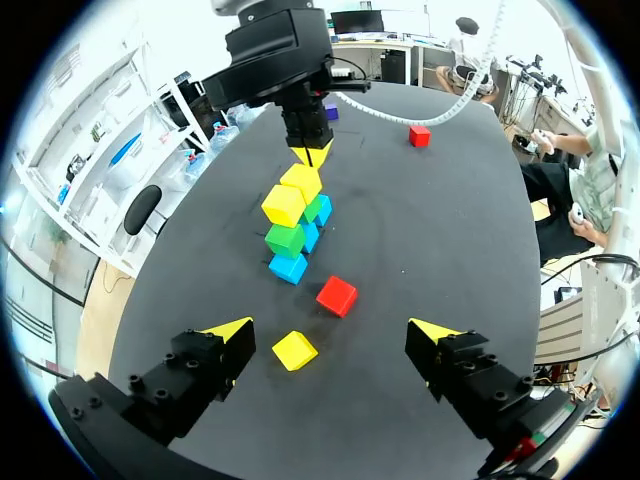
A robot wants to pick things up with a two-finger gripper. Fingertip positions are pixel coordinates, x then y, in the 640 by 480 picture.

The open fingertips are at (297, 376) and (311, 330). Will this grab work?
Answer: Yes

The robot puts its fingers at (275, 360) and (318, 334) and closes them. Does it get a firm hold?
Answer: Yes

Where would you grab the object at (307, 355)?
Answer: [[280, 365], [317, 336]]

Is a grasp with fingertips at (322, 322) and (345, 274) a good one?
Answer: Yes

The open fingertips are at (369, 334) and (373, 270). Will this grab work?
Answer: No

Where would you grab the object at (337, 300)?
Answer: [[318, 288], [359, 312]]

